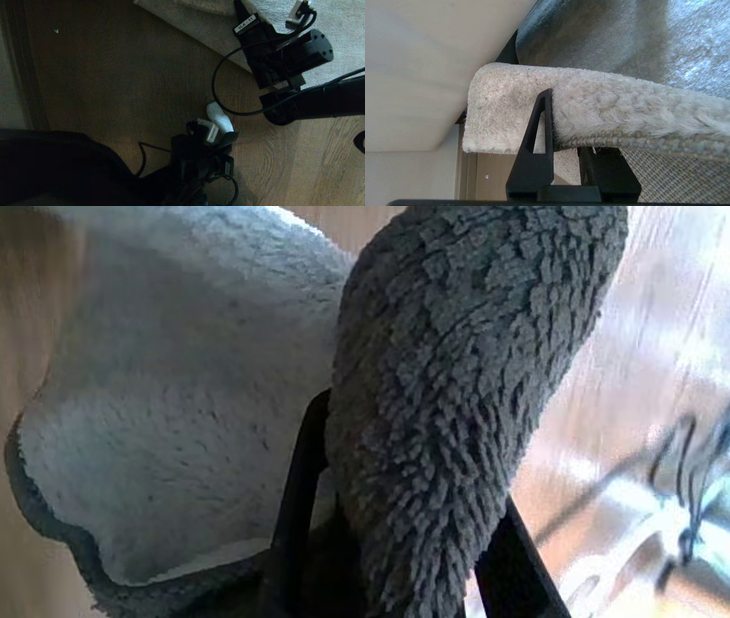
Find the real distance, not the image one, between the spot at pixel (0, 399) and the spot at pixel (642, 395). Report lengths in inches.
27.1 in
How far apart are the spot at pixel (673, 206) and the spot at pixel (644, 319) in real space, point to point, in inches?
4.3 in
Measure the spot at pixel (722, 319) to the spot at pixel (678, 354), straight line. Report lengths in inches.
4.4 in
